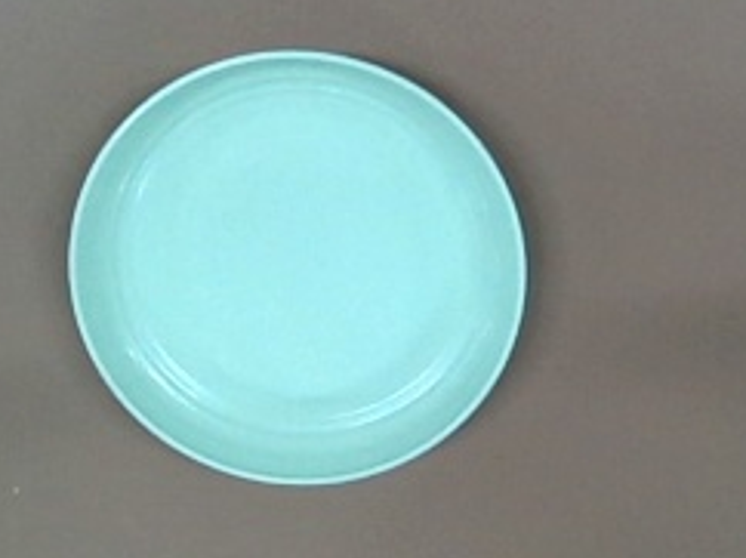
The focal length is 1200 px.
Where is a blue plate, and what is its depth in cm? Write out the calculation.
Position in the image: (297, 251)
Edges: (69, 268), (525, 268)
Apparent span = 525 - 69 = 456 px
Actual span ~ 19.8 cm
Distance from the camera = focal length * actual span / apparent span = 1200 * 19.8 / 456 = 52.1 cm
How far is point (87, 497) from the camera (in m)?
0.575
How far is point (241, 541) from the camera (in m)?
0.584
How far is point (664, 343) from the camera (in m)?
0.558
